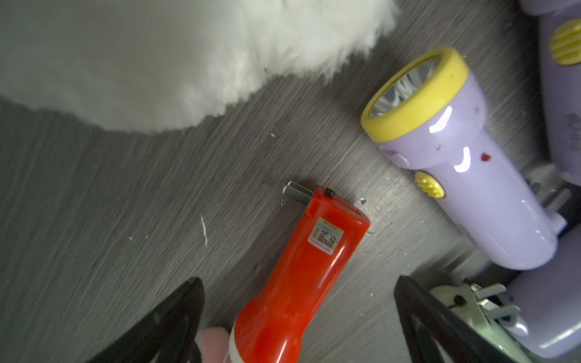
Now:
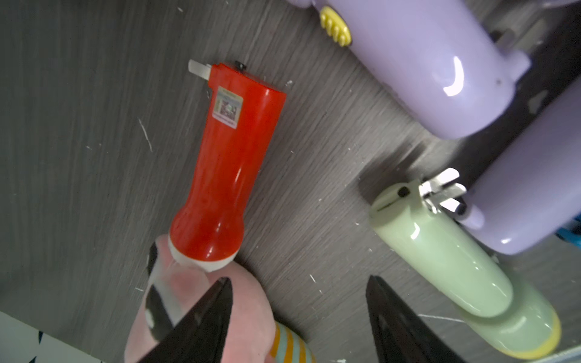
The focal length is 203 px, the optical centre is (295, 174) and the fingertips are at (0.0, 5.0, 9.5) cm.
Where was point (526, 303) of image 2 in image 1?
out of view
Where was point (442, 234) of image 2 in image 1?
[499, 344]
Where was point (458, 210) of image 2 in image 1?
[505, 317]
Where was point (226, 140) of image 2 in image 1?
[318, 263]
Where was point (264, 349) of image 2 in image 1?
out of view
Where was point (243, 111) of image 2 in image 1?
[341, 241]
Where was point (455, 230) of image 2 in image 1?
[506, 338]
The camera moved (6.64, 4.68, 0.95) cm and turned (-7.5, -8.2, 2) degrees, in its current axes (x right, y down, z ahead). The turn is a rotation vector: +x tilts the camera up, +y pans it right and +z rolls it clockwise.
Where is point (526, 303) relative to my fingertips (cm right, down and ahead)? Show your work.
Match in image 1: out of view, so can't triangulate
Depth ≈ 11.4 cm
Right of the camera ≈ 13.0 cm
Down from the camera ≈ 6.8 cm
From the fingertips = (right, down, depth) − fingertips = (13.0, 6.8, 11.4) − (0.0, 5.0, 9.5) = (13.0, 1.8, 1.9) cm
Between the fingers? no
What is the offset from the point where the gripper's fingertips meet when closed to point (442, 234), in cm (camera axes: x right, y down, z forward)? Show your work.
Match in image 1: (499, 344)
Lens distortion: small
Corrected for the turn = (499, 344) rotated by (7.5, 8.2, -2) degrees = (547, 319)
Parallax in x = 547 − 442 = 105 px
Pixels from centre = 547 − 295 = 252 px
Depth = (focal length × move right − pixels from centre × move ahead) / parallax = (203 × 6.64 − 252 × 0.95) / 105 = (1347.92 − 239.4) / 105 = 1108.52 / 105 = 10.6 cm
Right of the camera ≈ 7.7 cm
Down from the camera ≈ 2.9 cm
From the fingertips = (right, down, depth) − fingertips = (7.7, 2.9, 10.6) − (0.0, 5.0, 9.5) = (7.7, -2.1, 1.1) cm
Between the fingers? no
